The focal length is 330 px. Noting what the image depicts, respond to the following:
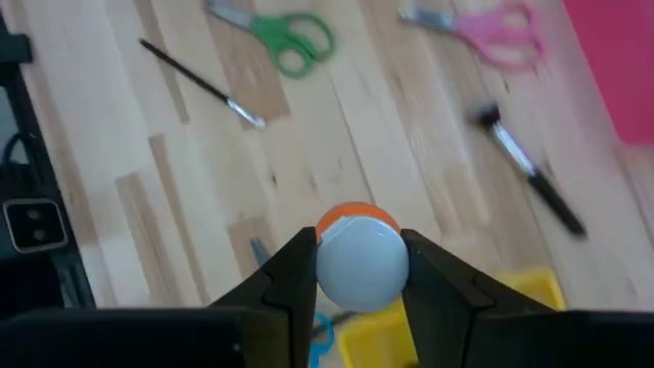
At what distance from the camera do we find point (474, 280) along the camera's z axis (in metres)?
0.070

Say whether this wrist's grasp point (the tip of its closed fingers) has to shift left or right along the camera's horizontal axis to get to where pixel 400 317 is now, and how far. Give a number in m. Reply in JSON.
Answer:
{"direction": "right", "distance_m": 0.041}

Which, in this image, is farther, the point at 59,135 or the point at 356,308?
the point at 59,135

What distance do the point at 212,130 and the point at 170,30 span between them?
0.337 ft

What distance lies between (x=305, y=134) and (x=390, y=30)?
11.8cm

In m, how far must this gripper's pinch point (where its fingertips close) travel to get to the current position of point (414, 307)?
0.029

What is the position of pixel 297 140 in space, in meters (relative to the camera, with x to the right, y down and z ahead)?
(-0.026, -0.040, 0.295)

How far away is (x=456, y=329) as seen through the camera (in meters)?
0.065

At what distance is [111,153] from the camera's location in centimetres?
30.8

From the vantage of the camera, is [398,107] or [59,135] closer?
[398,107]

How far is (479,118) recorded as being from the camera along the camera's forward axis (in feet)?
0.883

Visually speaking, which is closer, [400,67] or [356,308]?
[356,308]

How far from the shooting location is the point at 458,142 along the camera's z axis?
284 mm

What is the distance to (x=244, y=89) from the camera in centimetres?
29.9

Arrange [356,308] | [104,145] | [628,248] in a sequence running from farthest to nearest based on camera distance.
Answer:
[104,145] → [628,248] → [356,308]

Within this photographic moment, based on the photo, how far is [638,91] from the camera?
0.875 ft

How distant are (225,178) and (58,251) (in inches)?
6.39

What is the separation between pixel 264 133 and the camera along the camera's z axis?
29.7cm

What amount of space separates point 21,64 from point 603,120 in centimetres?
52.9

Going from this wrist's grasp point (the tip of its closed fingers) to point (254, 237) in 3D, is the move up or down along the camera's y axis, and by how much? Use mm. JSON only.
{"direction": "down", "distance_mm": 28}

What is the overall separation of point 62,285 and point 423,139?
35.8 centimetres

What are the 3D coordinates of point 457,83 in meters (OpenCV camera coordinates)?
(0.112, -0.089, 0.285)

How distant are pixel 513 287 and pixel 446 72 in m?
0.180

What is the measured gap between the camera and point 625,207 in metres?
0.273

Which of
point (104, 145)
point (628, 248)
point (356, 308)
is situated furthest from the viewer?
point (104, 145)

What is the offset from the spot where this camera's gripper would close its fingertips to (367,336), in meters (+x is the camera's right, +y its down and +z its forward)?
(0.023, 0.105, 0.162)

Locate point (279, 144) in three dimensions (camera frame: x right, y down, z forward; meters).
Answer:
(-0.042, -0.037, 0.296)
